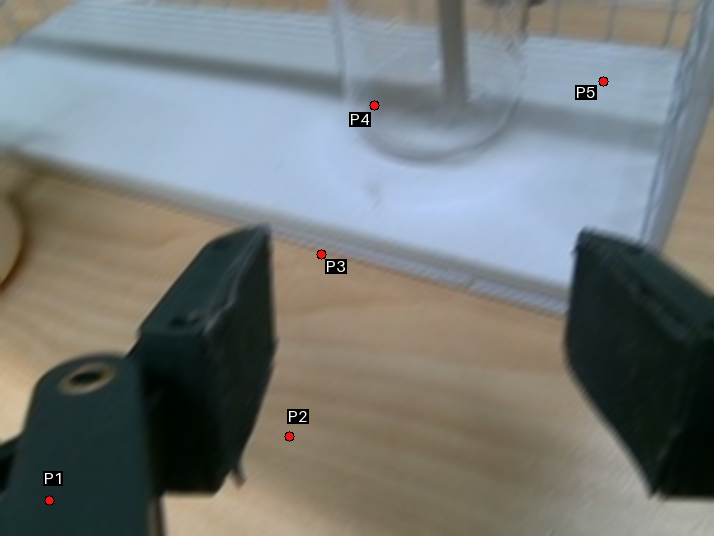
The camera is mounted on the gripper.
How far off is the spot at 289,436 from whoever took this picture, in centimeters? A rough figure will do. The spot at 289,436 sits about 18 centimeters away.
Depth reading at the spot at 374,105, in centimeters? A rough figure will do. 22 centimeters.
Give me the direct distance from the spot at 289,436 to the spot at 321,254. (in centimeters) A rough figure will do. 8 centimeters or so.
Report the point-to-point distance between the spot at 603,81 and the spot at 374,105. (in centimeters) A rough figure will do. I'd say 11 centimeters.
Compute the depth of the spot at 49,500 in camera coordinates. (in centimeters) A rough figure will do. The camera is 5 centimeters from the spot at 49,500.
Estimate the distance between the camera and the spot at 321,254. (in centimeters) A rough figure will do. It's 23 centimeters away.
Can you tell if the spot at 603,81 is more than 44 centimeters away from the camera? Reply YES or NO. NO
